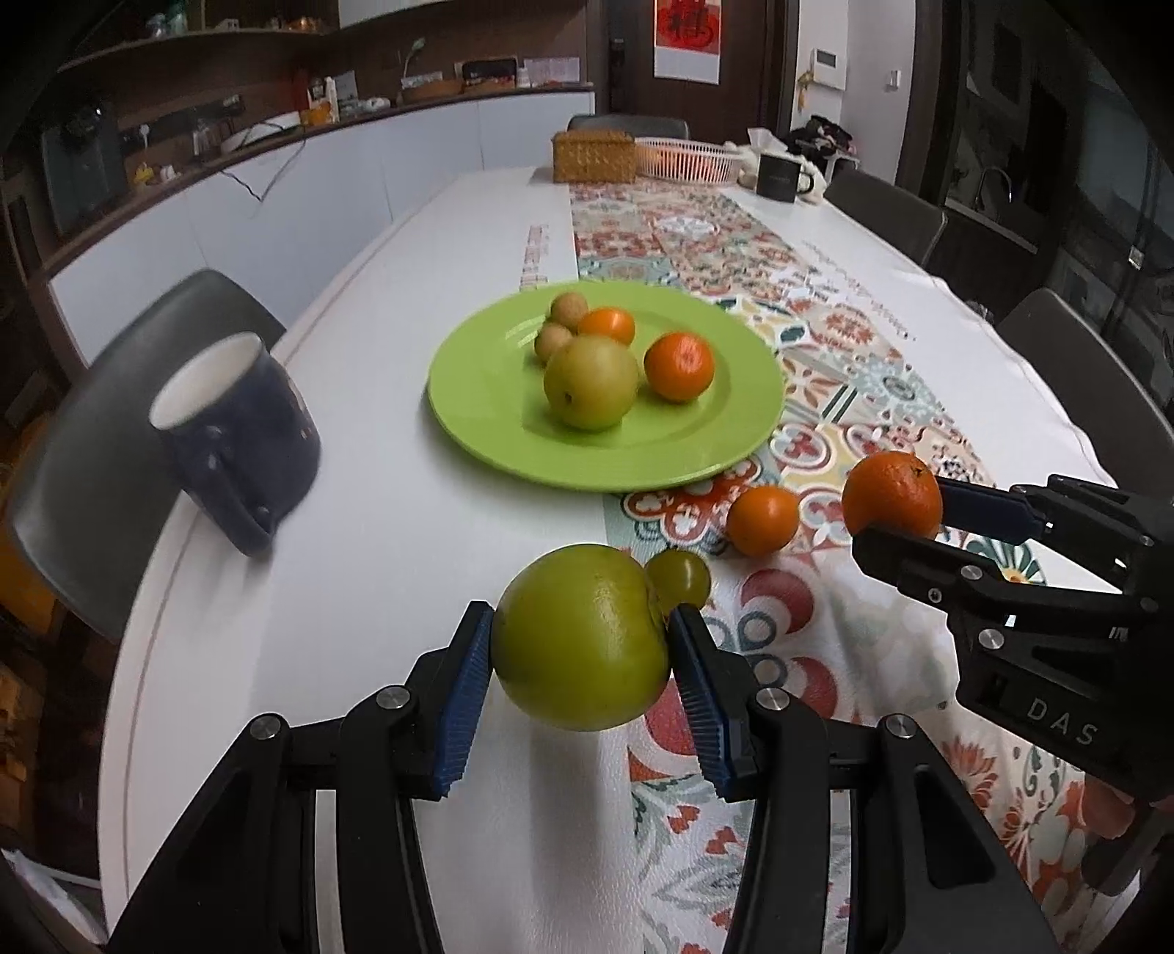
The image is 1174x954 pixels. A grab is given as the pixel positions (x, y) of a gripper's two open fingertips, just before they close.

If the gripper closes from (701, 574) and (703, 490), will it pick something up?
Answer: No

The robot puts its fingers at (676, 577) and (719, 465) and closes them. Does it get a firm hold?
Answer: No

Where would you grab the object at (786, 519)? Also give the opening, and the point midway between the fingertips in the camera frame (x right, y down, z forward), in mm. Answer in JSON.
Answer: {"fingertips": [[740, 598], [765, 479]], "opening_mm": 72, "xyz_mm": [81, 16, 199]}

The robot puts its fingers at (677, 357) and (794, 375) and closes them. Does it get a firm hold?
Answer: Yes

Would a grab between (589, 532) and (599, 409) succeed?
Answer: No

